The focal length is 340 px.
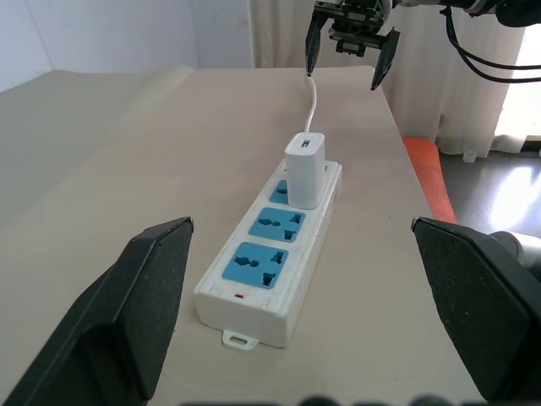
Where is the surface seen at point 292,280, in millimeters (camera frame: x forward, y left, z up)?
(200, -13, -47)

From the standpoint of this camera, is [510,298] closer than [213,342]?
Yes

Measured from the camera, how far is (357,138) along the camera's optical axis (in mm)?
420

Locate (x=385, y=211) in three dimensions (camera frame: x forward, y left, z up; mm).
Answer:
(298, -104, -8)

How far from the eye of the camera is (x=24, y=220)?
13.00 inches

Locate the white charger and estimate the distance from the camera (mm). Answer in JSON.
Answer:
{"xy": [304, 169], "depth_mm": 232}

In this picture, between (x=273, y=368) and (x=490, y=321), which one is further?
(x=273, y=368)

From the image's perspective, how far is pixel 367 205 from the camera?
308 mm

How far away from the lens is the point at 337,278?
0.798 ft

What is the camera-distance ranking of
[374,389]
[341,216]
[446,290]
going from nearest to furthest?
[446,290] < [374,389] < [341,216]

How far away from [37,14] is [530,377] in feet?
3.495

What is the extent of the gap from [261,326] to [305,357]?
0.107 feet

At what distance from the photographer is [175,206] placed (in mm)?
327

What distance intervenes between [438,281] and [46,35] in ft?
3.403

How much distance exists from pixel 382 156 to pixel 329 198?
14.9cm

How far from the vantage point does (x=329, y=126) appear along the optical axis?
45.5 cm

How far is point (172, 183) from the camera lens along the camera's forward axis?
365 mm

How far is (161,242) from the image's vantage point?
78mm
